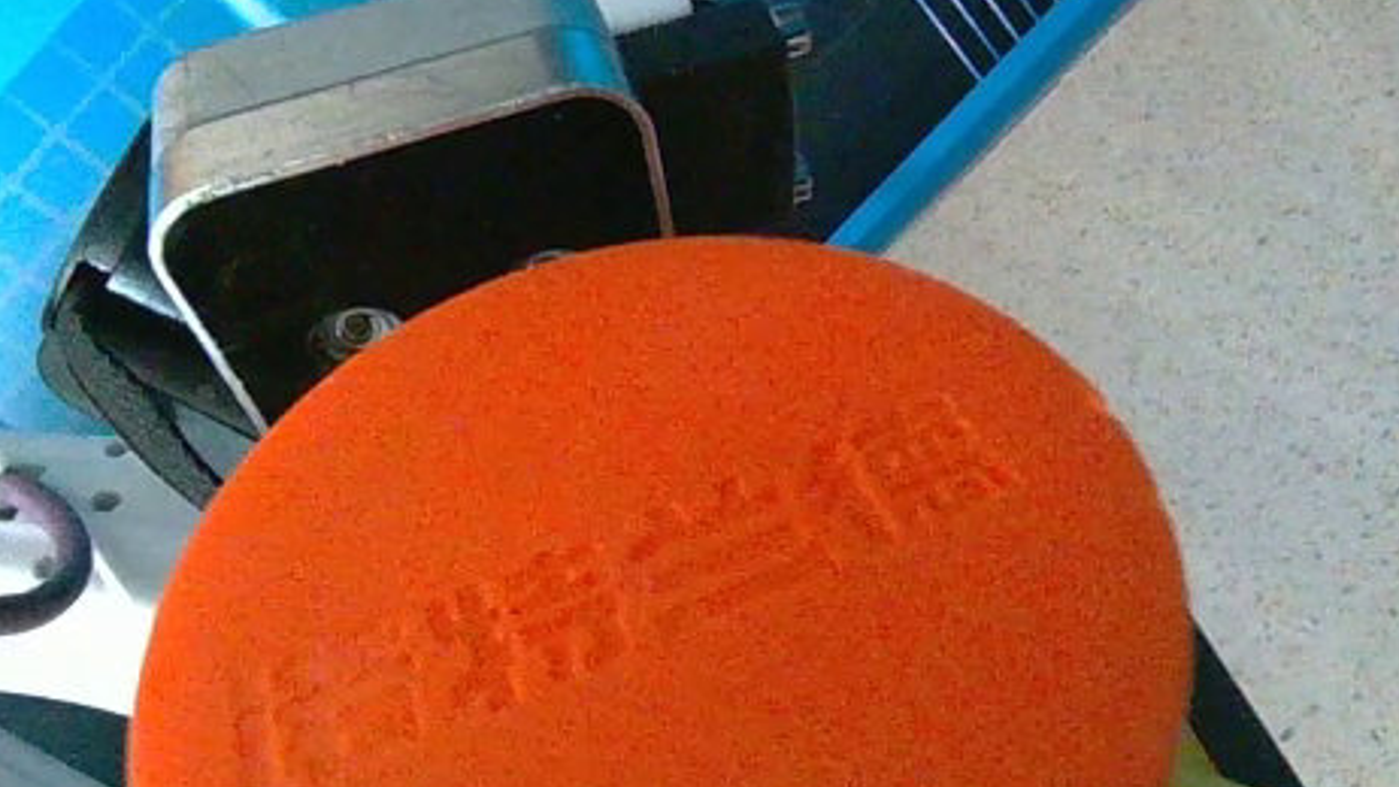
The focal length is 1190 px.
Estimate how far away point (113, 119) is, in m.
0.63
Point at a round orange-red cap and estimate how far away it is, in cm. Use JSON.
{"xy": [670, 670], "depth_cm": 5.2}
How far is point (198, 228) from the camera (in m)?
0.09
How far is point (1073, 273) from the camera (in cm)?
59.9
